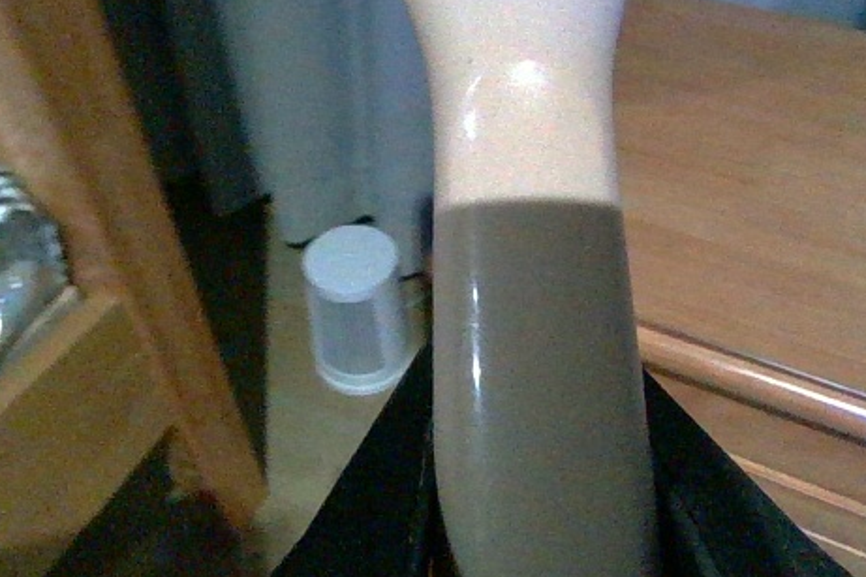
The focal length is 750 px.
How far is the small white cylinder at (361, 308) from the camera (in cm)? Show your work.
Real size: about 8.3 cm
Edge pixels: (309, 316), (404, 303)
Apparent size = sqrt((404 - 309)^2 + (316 - 303)^2) = 96 px
Depth = focal length * real size / apparent size = 750 * 8.3 / 96 = 64.8 cm
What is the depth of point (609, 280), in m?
0.081
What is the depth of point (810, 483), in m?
0.408
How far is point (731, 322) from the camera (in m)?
0.400
